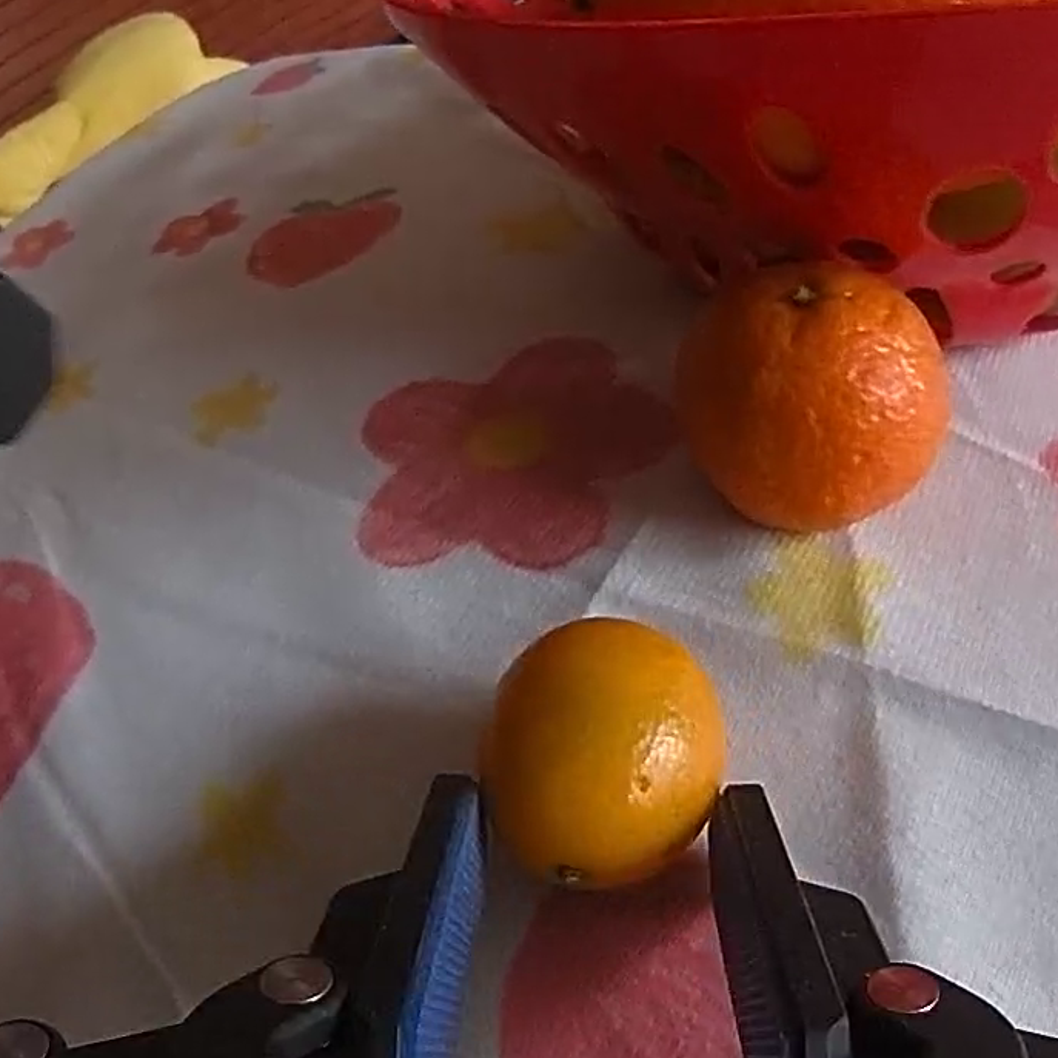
How wide must the gripper open to fit around the small orange?
Options: 3 cm | 5 cm
3 cm
Set the gripper width for the mandarin: how wide is it?
Options: 9 cm | 4 cm
4 cm
The yellow plush toy and the small orange: which of them is farther from the lens?
Options: the yellow plush toy | the small orange
the yellow plush toy
Of the two, the mandarin and the red perforated basket, which one is farther back?
Options: the mandarin | the red perforated basket
the mandarin
